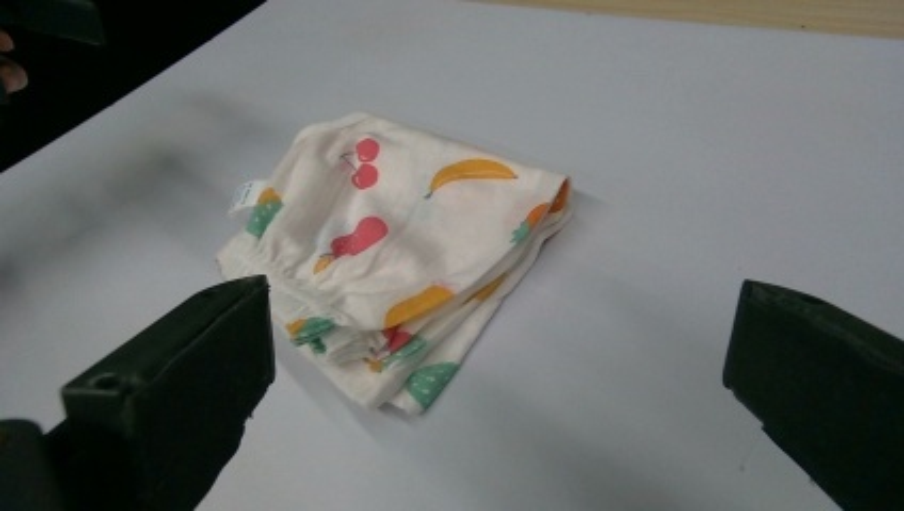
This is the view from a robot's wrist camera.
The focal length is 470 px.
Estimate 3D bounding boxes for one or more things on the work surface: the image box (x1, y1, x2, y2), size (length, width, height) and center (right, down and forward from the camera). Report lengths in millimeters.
- white fruit-print cloth: [217, 113, 571, 413]; [147, 133, 36]; [-37, -14, 228] mm

